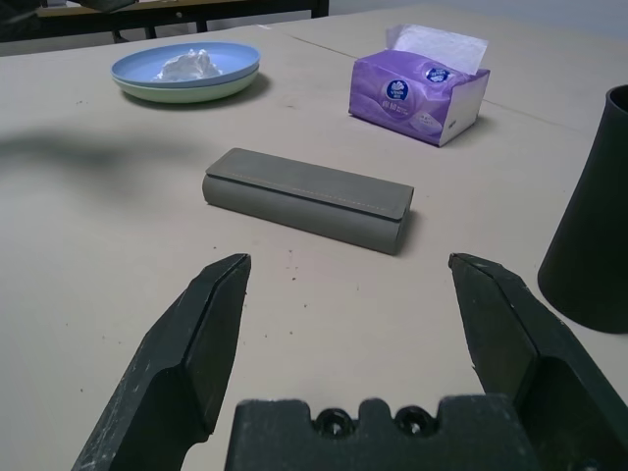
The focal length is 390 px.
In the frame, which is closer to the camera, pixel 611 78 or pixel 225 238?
pixel 225 238

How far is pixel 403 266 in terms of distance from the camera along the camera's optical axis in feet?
0.822

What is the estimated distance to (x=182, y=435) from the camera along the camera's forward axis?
3.18 inches

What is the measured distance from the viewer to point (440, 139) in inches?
15.05

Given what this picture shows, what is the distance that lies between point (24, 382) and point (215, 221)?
145mm

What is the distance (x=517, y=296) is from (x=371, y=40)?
2.540 ft

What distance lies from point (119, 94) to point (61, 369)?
39.5cm

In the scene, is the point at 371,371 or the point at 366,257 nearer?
the point at 371,371

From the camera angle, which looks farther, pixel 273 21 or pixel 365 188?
pixel 273 21

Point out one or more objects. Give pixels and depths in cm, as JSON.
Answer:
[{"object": "crumpled white tissue", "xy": [191, 65], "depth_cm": 44.8}, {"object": "light blue plate", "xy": [137, 65], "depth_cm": 51.6}, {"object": "pale green plate", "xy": [211, 92], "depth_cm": 44.7}]

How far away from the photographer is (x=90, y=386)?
175mm

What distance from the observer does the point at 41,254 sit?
24.3cm

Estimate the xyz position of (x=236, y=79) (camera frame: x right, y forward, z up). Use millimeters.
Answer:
(-86, 454, 182)

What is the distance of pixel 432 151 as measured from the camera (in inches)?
15.10

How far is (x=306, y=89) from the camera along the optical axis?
1.680 feet

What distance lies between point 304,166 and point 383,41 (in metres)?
0.577

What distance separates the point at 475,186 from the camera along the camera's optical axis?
0.333 m

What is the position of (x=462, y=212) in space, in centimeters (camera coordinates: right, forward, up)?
(12.0, 30.2, 1.7)
